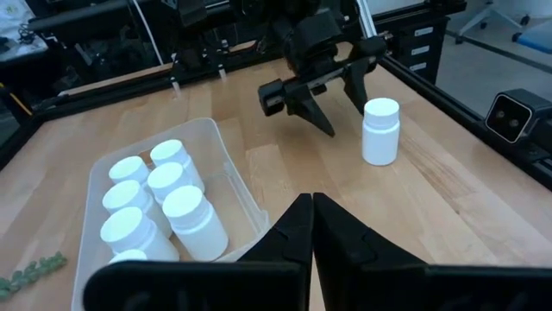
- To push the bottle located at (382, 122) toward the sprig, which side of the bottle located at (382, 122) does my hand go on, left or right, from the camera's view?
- right
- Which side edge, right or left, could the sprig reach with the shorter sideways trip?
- left
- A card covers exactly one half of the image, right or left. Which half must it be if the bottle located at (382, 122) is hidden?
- right
